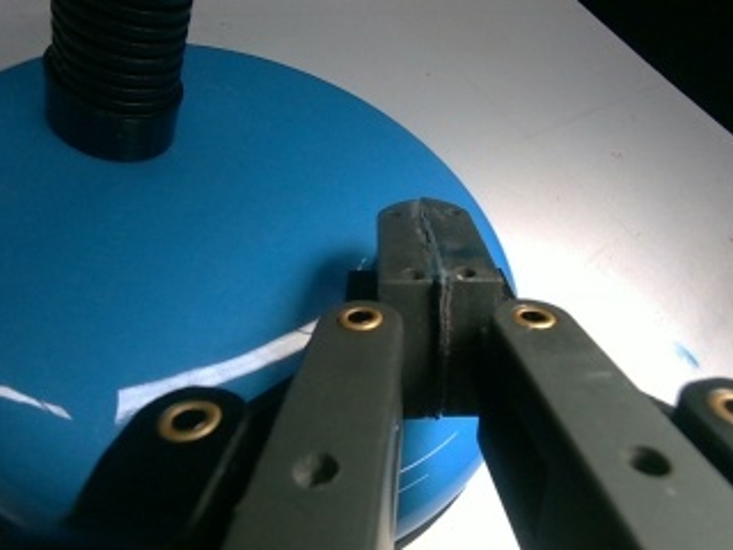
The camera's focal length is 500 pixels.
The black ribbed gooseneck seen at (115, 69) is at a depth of 0.09 m.
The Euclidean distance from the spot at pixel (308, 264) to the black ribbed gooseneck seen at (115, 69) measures 0.05 m.
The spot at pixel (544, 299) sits 0.17 m from the camera.
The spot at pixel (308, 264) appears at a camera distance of 0.11 m.
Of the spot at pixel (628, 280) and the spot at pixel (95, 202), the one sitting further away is the spot at pixel (628, 280).
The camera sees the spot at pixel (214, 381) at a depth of 0.09 m.
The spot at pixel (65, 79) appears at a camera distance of 0.09 m.
